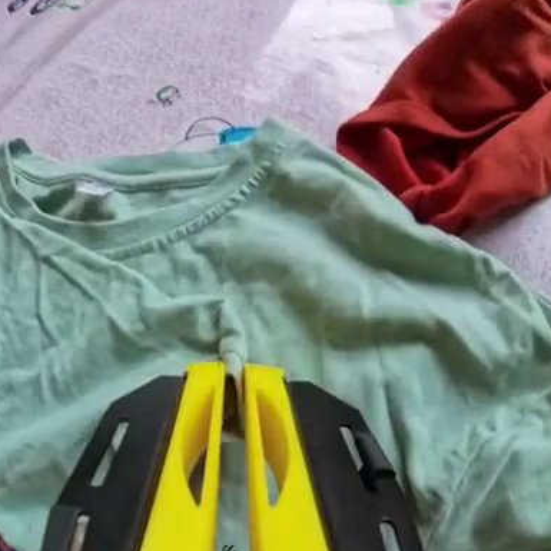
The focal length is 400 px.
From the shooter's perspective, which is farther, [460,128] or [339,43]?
[339,43]

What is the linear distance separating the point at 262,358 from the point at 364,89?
276 millimetres

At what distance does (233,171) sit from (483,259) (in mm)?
199

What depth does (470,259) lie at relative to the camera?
25.6cm

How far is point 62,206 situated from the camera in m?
0.342

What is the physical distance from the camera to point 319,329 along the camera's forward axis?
0.270 metres

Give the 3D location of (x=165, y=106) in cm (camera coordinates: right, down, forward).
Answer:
(-10.8, -18.0, 39.9)

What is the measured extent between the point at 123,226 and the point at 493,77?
1.078ft

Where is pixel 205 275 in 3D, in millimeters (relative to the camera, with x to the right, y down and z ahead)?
(-53, -1, 305)

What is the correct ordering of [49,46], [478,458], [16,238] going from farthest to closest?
[49,46], [16,238], [478,458]

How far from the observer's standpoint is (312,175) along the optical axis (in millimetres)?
312

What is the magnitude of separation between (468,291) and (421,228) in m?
0.052

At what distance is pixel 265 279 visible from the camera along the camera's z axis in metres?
0.294

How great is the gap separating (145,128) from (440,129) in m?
0.273

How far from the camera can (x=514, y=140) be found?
0.262 metres

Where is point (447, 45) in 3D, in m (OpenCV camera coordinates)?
(0.146, -0.197, 0.305)

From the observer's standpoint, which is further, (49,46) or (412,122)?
(49,46)

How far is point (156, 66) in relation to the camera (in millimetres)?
437

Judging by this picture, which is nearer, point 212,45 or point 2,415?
point 2,415

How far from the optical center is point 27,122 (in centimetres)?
43.2

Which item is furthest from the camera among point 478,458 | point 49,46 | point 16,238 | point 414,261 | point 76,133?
point 49,46

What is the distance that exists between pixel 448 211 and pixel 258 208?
14.1cm

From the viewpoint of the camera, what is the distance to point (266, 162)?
1.057 ft
